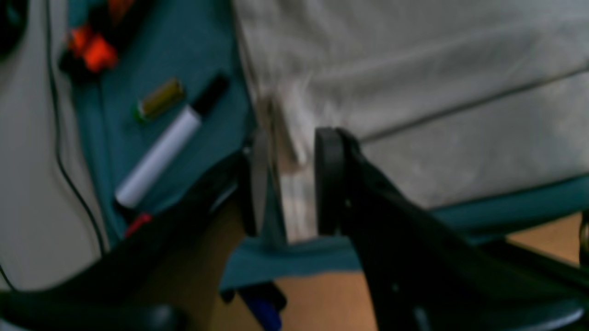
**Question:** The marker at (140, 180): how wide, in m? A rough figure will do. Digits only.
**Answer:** 0.02

